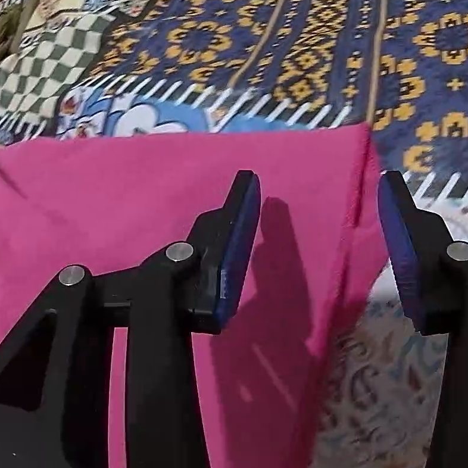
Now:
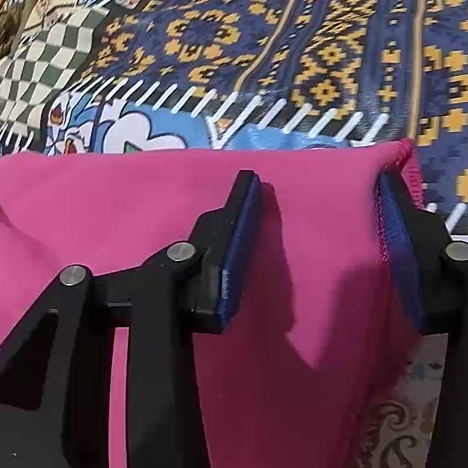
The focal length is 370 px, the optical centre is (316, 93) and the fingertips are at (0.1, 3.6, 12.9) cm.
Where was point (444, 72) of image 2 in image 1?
[396, 75]
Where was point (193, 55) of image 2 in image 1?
[191, 58]
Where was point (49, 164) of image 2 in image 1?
[66, 146]
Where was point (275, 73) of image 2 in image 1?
[261, 74]
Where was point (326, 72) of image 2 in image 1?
[302, 74]
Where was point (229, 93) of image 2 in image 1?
[224, 89]
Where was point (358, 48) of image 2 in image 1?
[329, 56]
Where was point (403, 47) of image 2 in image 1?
[365, 56]
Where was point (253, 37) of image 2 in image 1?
[242, 45]
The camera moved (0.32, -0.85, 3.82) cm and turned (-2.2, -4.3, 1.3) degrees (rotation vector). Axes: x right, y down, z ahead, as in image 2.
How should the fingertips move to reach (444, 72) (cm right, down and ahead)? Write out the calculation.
In image 1: (396, 75)
Lens distortion: too large to triangulate
Estimated depth: about 13.7 cm
Right of the camera: about 5.0 cm
Down from the camera: about -0.8 cm
Offset = (right, down, depth) - fingertips = (5.0, -0.8, 13.7) - (0.1, 3.6, 12.9) = (4.9, -4.4, 0.8) cm
Between the fingers? no
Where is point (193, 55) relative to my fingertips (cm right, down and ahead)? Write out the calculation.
In image 1: (191, 58)
Lens distortion: small
With the camera's turn undone = (191, 58) rotated by (2.2, 4.3, -1.3) degrees = (220, 47)
Disparity in x = 220 - 193 = 27 px
Pixels from centre = 220 - 316 = -96 px
Depth = (focal length * move right - pixels from centre * move ahead) / disparity = (370 * 0.32 - (-96) * 3.82) / 27 = (118.4 - (-366.72)) / 27 = 485.12 / 27 = 18.0 cm
Right of the camera: about -6.3 cm
Down from the camera: about -2.0 cm
Offset = (right, down, depth) - fingertips = (-6.3, -2.0, 18.0) - (0.1, 3.6, 12.9) = (-6.4, -5.6, 5.1) cm
Between the fingers? no
